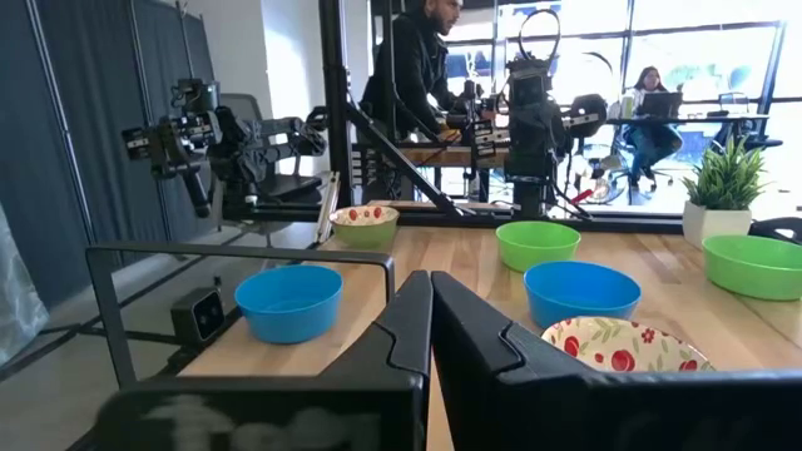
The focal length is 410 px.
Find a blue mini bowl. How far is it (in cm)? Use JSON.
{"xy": [574, 288], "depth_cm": 48.9}
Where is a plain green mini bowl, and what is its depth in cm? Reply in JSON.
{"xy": [539, 249], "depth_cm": 55.0}
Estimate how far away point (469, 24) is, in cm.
440.6
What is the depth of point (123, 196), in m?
2.614
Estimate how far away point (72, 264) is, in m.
2.324
